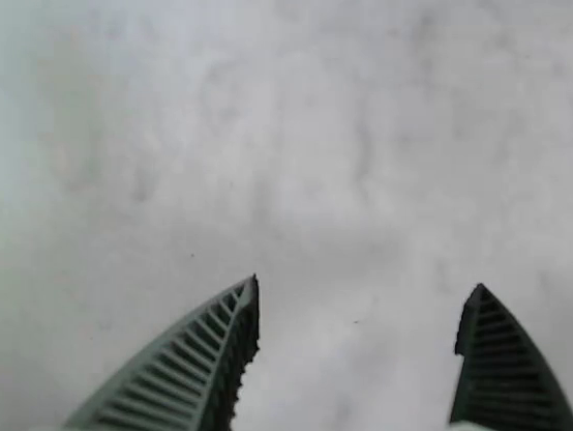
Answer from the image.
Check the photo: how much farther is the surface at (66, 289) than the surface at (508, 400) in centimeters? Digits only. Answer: 6.4
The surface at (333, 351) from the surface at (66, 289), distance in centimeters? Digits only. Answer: 8.5
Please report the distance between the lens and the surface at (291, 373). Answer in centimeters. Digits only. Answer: 14.3
